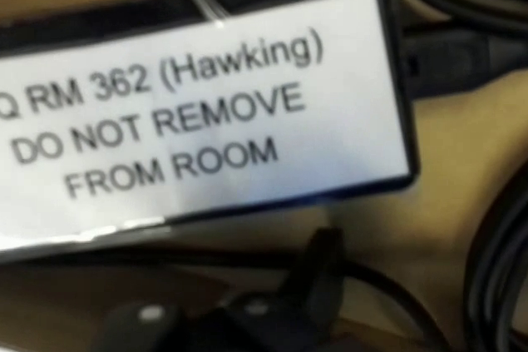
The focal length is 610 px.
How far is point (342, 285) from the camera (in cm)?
15.3
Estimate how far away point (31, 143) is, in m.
0.127
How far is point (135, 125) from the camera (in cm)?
12.5
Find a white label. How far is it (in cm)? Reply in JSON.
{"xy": [71, 144], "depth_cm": 12.7}
